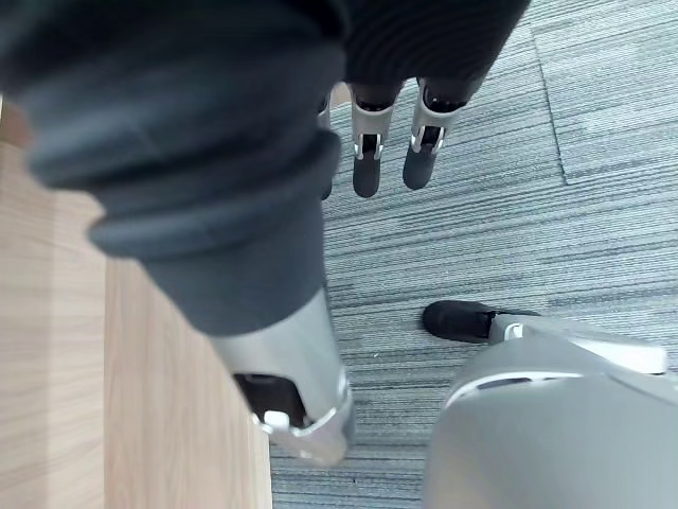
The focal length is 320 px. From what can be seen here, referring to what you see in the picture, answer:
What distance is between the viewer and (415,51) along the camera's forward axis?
7.2 centimetres

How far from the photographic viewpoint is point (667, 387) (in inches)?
4.79

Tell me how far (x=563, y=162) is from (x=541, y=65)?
0.18 m

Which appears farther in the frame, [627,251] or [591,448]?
[627,251]

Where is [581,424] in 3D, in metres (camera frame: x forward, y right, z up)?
(0.109, 0.087, -0.054)

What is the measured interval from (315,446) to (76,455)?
2.556ft

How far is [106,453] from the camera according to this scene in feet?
2.18

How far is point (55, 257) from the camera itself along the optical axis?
63.6 centimetres

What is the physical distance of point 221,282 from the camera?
0.06 metres

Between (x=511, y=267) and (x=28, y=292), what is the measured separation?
85.5cm

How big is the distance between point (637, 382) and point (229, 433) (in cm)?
61.2

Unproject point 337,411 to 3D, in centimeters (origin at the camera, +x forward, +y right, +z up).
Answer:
(8.6, 0.3, -3.9)

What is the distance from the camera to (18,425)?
1.771 feet

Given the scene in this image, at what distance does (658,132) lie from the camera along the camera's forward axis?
0.49m

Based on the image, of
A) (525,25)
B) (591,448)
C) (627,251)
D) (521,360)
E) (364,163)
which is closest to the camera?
(591,448)

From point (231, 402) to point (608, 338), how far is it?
56.5 cm

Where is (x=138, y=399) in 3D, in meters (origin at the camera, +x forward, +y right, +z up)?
(0.658, -0.385, -0.270)

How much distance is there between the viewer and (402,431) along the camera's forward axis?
56.2 cm

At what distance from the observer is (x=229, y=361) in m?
0.07

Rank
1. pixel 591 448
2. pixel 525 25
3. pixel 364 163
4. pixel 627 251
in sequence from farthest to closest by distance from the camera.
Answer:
pixel 525 25, pixel 627 251, pixel 364 163, pixel 591 448

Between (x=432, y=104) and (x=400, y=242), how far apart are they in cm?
48.3

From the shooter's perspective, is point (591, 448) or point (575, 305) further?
point (575, 305)
